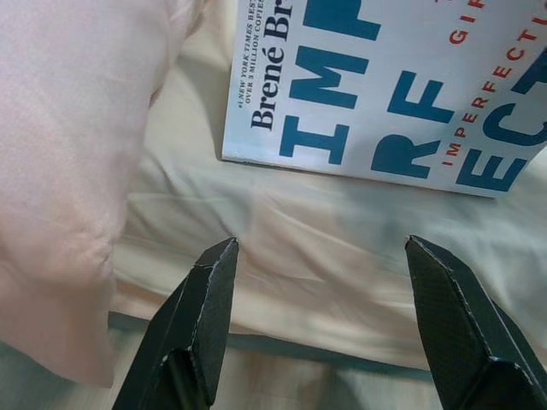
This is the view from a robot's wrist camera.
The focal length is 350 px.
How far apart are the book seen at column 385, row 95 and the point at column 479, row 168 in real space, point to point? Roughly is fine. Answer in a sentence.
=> From the book seen at column 385, row 95 to the point at column 479, row 168 it is 8 centimetres.
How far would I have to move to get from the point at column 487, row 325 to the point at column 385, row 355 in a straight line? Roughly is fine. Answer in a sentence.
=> distance from the point at column 487, row 325 to the point at column 385, row 355 is roughly 24 centimetres
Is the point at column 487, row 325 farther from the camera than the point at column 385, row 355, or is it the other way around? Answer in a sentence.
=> Given the point at column 487, row 325 and the point at column 385, row 355, the farther one from the lens is the point at column 385, row 355.
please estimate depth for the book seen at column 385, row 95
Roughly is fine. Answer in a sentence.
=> Seen from the camera, the book seen at column 385, row 95 lies at a depth of 19 centimetres.
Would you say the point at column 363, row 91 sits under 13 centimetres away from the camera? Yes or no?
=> No.
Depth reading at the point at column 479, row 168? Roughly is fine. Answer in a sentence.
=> The distance from the camera to the point at column 479, row 168 is 22 centimetres.
